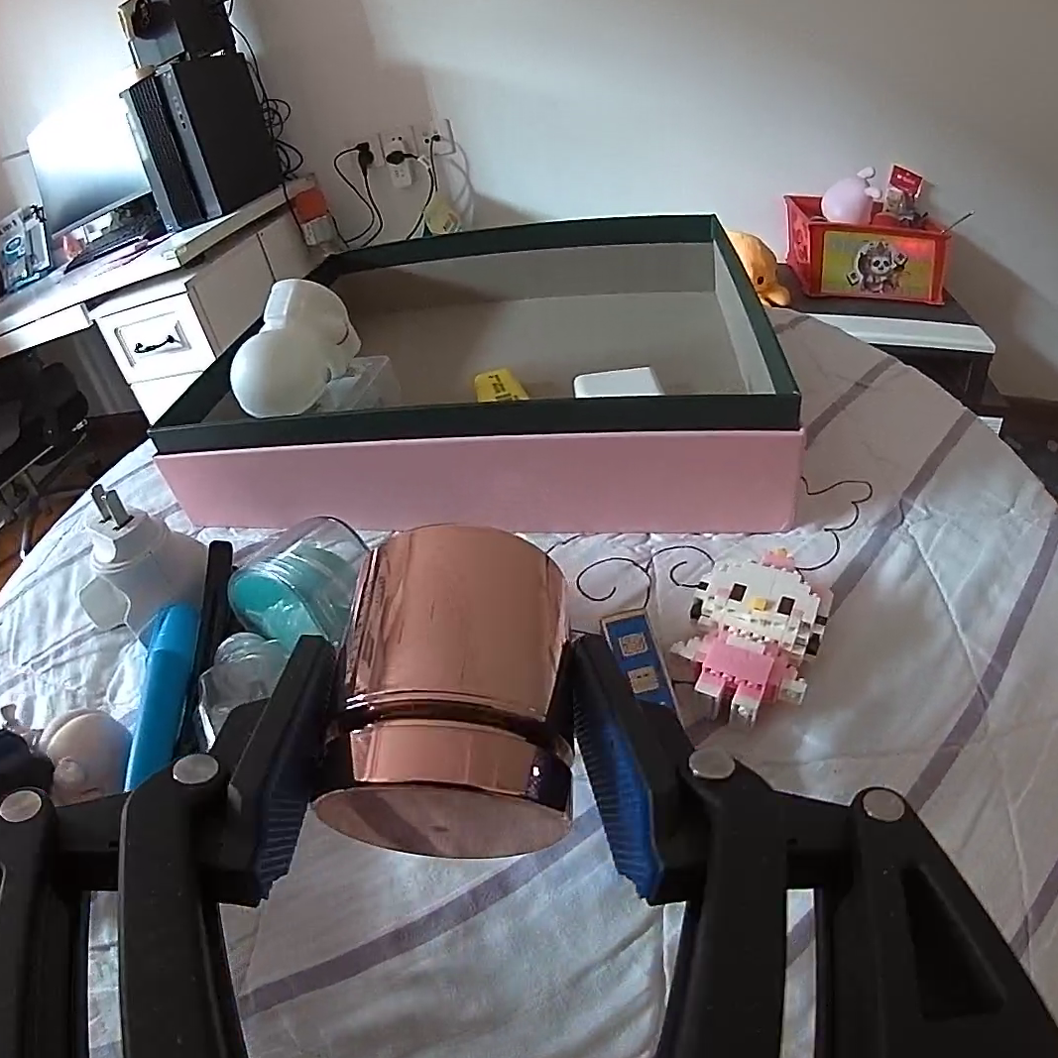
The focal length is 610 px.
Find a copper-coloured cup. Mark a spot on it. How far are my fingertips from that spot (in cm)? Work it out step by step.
Where the fingertips would meet: pixel (452, 670), depth ≈ 12.9 cm
Copper-coloured cup: pixel (450, 719), depth ≈ 9.1 cm
Ahead = object depth - fingertip depth = 9.1 - 12.9 = -3.8 cm
Right of the fingertips ≈ -0.1 cm
Down from the fingertips ≈ -0.3 cm
Total distance = sqrt(ahead^2 + right^2 + down^2) = sqrt((-3.8)^2 + (-0.1)^2 + (-0.3)^2) = 3.8 cm
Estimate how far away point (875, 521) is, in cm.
19.1
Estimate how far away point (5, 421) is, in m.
1.429
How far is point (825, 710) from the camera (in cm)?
14.5
